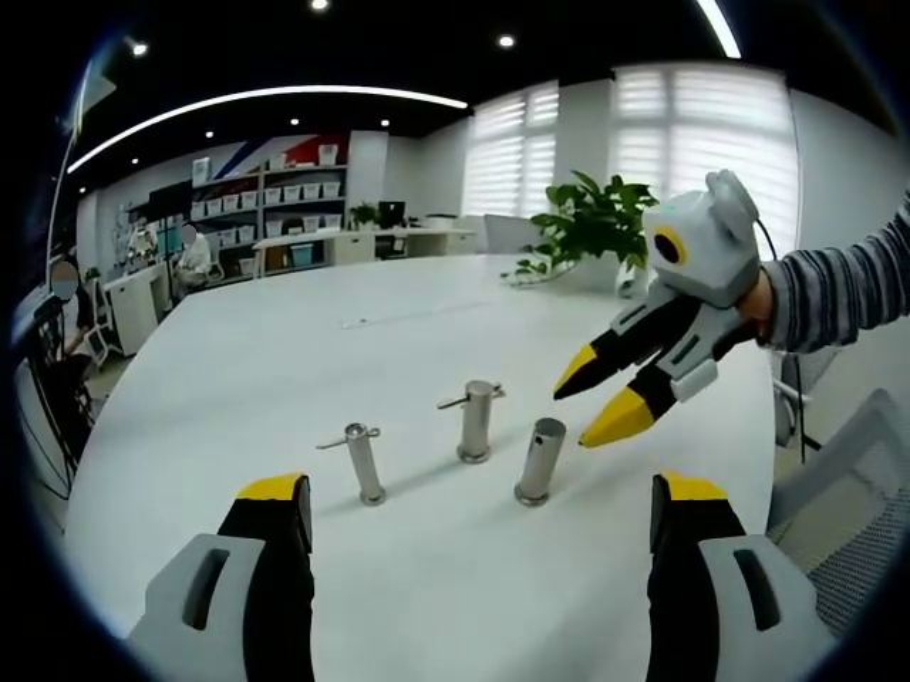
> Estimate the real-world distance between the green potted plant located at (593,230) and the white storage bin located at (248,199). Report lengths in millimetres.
5047
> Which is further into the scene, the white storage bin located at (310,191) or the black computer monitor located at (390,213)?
white storage bin
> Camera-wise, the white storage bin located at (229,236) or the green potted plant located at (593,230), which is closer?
green potted plant
